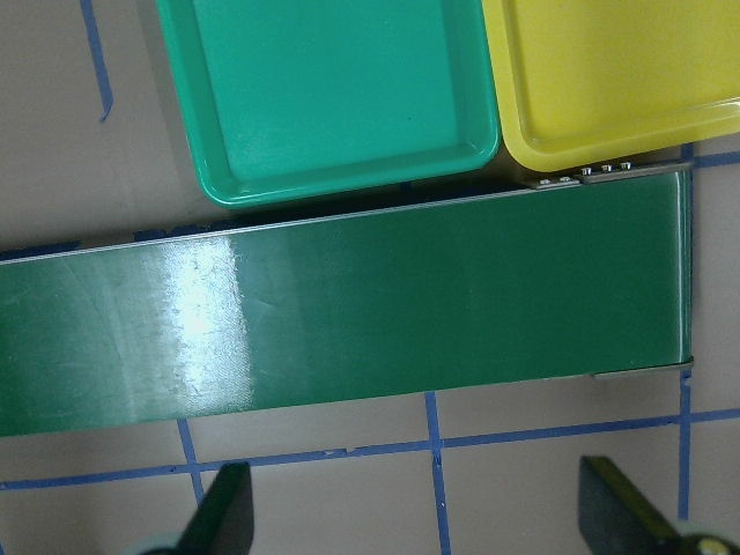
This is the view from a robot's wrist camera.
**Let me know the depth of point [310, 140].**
457mm

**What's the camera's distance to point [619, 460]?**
524mm

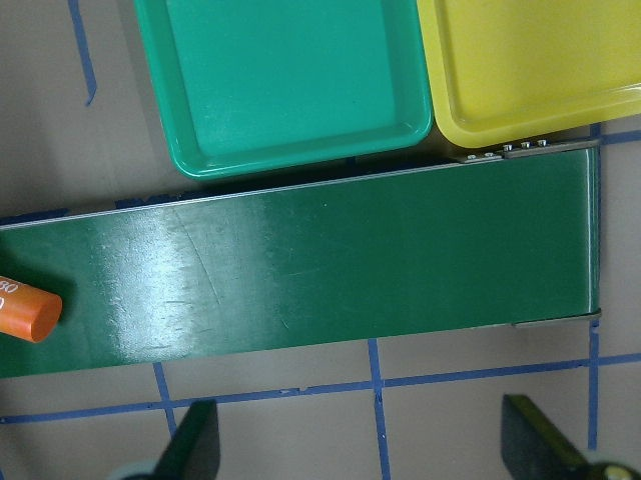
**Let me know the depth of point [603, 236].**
474mm

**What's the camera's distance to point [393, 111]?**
450mm

